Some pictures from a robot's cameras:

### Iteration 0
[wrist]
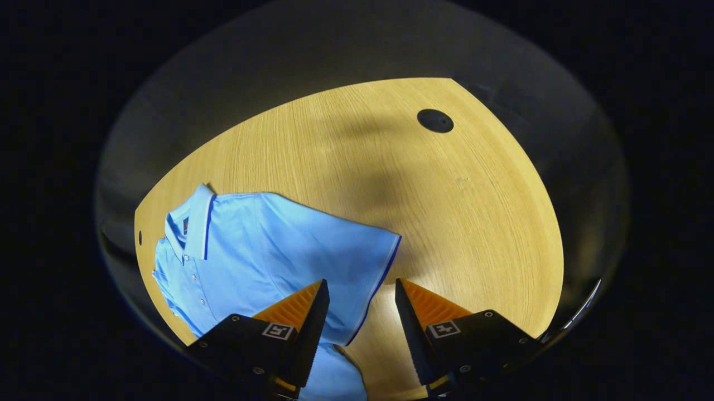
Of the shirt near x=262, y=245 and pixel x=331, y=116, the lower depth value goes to the shirt near x=262, y=245.
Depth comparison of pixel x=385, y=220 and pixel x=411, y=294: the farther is pixel x=385, y=220.
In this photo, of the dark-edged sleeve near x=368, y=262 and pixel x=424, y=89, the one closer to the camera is the dark-edged sleeve near x=368, y=262.

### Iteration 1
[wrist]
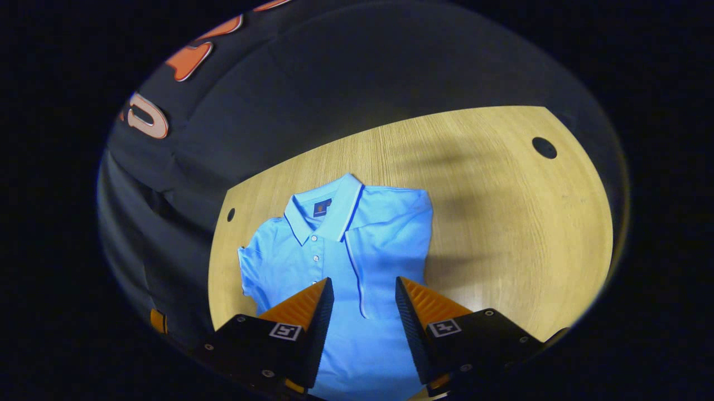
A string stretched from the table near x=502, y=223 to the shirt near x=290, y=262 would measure 32.2 centimetres.
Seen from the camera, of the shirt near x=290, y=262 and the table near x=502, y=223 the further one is the shirt.
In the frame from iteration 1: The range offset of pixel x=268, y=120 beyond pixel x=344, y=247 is 4.2 centimetres.
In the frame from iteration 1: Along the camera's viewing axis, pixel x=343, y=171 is 32.4 centimetres out.

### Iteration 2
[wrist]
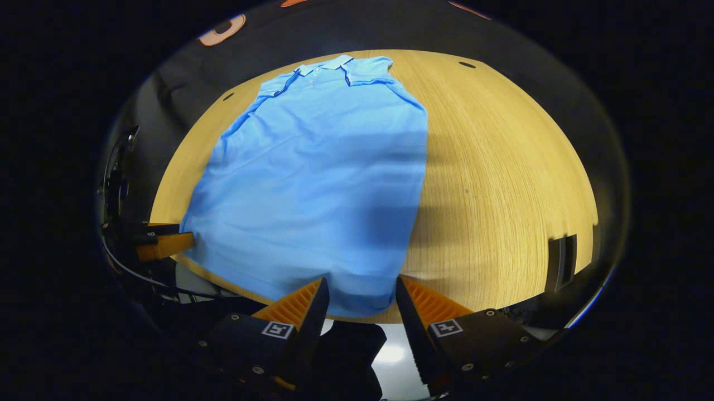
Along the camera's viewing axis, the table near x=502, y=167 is 14.8 centimetres out.
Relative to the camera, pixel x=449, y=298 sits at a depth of 11.3 centimetres.
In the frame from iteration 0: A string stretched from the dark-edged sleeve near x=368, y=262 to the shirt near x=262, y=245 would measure 11.5 centimetres.
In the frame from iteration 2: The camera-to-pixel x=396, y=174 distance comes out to 15.8 centimetres.
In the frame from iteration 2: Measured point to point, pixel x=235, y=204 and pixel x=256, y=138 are 11.4 centimetres apart.
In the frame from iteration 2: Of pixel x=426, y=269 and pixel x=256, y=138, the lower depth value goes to pixel x=426, y=269.
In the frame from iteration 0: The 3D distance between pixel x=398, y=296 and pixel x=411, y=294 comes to 1.8 centimetres.
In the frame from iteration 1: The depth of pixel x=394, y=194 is 24.9 centimetres.
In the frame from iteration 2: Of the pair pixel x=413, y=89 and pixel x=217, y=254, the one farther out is pixel x=413, y=89.
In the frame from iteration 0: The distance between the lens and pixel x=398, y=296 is 12.6 centimetres.
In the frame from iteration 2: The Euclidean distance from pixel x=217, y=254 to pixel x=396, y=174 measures 21.7 centimetres.
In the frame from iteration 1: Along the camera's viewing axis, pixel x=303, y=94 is 23.6 centimetres out.
